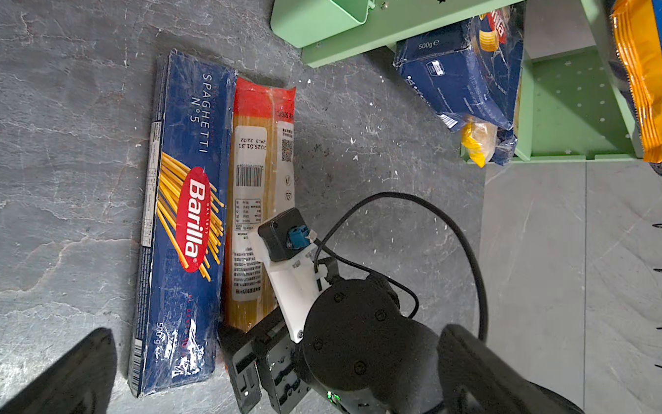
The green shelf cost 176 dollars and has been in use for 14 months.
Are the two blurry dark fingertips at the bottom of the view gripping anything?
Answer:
No, the two fingertips are apart and are not gripping anything.
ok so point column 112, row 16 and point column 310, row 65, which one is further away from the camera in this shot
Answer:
Point column 310, row 65.
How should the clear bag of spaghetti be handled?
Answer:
Grip gently; dry pasta snaps easily.
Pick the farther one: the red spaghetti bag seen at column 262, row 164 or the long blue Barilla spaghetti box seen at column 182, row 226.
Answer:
The red spaghetti bag.
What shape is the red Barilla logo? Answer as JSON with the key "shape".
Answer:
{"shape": "oval"}
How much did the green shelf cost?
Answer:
The green shelf cost 176 dollars.
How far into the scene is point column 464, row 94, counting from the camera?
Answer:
About 33.5 cm.
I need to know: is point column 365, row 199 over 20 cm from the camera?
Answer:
Yes.
